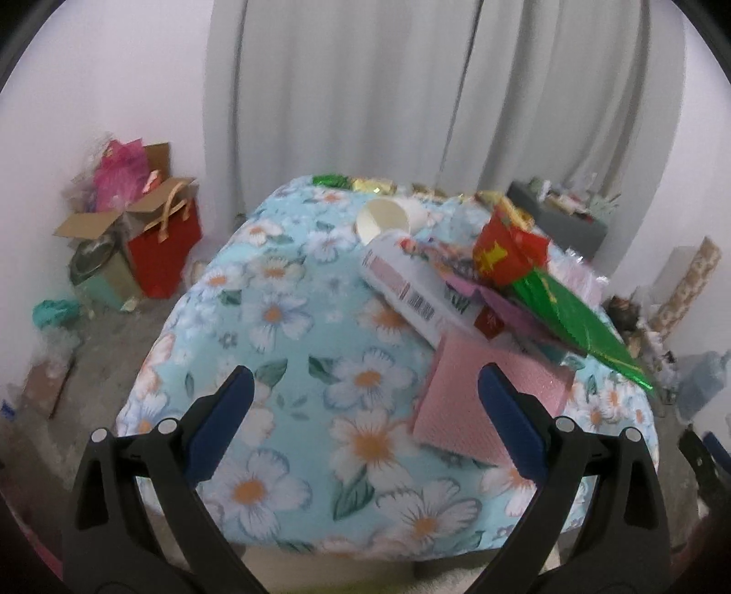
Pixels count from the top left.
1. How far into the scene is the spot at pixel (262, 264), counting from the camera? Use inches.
11.6 inches.
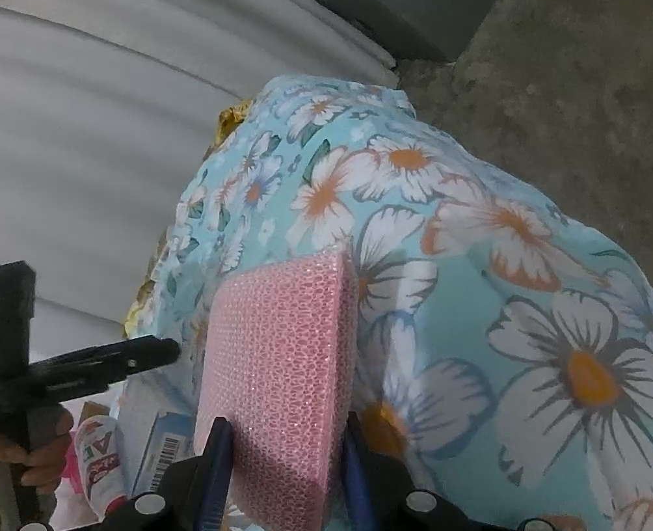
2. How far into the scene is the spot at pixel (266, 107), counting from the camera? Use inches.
15.3 inches.
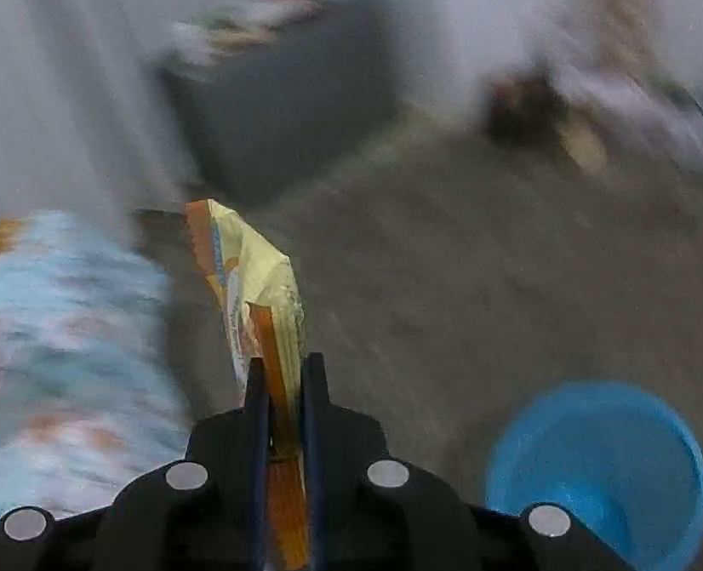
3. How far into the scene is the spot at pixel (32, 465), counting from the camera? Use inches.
11.9 inches.
